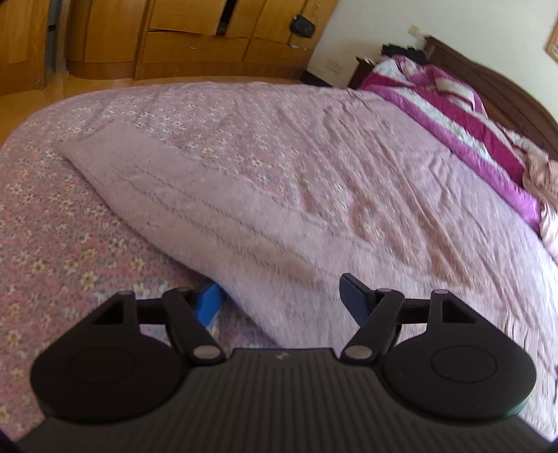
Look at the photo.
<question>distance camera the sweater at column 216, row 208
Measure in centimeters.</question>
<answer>19.8 centimeters.</answer>
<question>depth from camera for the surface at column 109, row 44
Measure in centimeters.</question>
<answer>101.7 centimeters.</answer>
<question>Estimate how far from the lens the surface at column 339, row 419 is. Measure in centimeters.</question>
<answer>3.8 centimeters.</answer>
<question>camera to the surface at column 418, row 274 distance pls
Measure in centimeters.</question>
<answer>24.3 centimeters.</answer>
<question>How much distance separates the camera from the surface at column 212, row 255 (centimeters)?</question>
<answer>16.6 centimeters.</answer>
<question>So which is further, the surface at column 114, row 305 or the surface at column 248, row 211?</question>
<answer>The surface at column 248, row 211.</answer>
